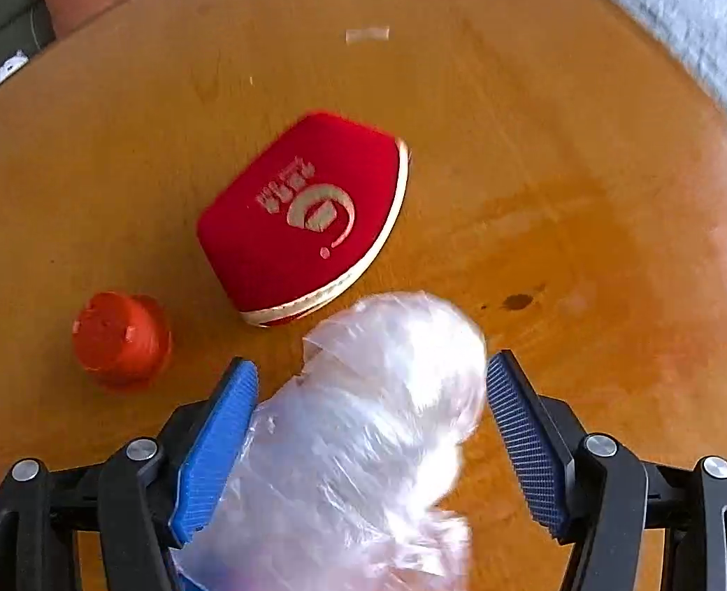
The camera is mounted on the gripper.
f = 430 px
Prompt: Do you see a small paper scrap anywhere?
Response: Yep.

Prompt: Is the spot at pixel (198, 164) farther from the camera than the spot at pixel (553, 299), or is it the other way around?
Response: The spot at pixel (198, 164).

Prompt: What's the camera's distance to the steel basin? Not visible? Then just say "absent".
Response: absent

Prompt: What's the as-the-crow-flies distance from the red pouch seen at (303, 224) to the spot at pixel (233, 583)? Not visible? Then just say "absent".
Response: 0.112 metres.

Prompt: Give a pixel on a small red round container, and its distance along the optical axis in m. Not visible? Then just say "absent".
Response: (121, 340), 0.140 metres

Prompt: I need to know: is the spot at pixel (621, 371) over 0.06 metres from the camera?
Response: Yep.

